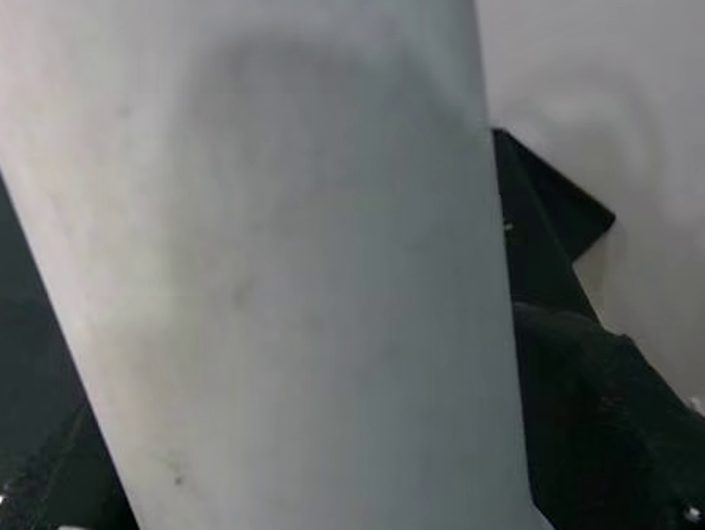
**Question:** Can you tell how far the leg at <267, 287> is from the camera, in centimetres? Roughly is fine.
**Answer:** 5 cm.

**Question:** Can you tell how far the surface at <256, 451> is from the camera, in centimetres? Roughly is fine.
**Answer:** 5 cm.

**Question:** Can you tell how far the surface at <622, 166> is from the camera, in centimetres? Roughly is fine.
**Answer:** 45 cm.

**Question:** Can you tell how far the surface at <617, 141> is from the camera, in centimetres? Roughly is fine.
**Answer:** 44 cm.

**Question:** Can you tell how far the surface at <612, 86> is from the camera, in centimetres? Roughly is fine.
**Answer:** 41 cm.

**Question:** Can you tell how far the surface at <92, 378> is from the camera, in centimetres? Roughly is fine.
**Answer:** 6 cm.

